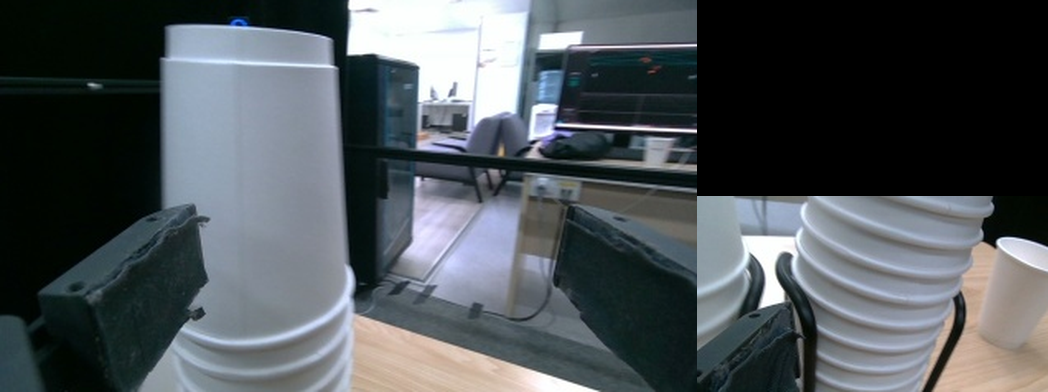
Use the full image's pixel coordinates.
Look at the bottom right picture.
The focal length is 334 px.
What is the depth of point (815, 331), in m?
0.153
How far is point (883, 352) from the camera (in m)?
0.158
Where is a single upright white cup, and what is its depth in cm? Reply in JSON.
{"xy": [1021, 290], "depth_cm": 34.6}
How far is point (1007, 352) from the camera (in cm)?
38.8
